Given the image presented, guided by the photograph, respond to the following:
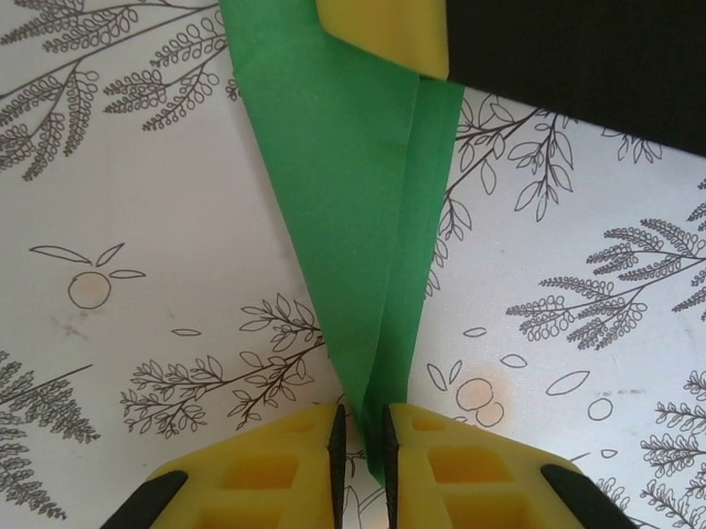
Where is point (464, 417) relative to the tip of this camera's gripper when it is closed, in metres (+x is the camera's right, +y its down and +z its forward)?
(0.024, 0.001, 0.007)

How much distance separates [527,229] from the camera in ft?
0.318

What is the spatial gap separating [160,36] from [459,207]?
0.071m

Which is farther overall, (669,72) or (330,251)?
(330,251)

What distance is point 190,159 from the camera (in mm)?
88

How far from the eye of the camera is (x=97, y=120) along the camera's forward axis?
86mm

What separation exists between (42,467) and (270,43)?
0.335 feet

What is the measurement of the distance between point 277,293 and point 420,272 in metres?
0.032

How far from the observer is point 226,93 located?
0.088 m

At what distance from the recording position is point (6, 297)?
0.287ft

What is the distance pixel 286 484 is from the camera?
0.236ft

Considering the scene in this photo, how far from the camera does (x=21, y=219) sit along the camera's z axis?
8.6cm

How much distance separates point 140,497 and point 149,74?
7.6 centimetres

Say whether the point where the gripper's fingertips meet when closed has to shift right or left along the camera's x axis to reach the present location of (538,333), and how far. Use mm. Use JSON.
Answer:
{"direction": "right", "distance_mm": 41}

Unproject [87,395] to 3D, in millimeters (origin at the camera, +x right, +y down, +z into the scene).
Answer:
(-58, 28, 91)

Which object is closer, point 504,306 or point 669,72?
point 669,72

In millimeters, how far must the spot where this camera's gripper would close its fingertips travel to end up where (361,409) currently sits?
3

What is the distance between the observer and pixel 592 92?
45mm

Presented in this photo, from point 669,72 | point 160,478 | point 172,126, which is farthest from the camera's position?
point 172,126

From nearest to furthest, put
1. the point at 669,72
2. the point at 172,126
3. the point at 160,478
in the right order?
the point at 669,72 → the point at 160,478 → the point at 172,126

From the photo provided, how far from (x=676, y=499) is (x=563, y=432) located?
3.7 centimetres

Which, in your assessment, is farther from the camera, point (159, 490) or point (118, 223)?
point (118, 223)

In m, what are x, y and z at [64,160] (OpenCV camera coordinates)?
(-0.059, -0.021, 0.086)

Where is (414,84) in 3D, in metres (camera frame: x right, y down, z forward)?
(0.012, -0.037, 0.088)

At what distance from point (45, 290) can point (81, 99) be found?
4.0cm

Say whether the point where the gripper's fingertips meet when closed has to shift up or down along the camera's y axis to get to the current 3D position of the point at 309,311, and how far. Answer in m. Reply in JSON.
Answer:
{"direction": "up", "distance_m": 0.024}

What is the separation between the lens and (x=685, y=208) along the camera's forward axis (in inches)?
3.95
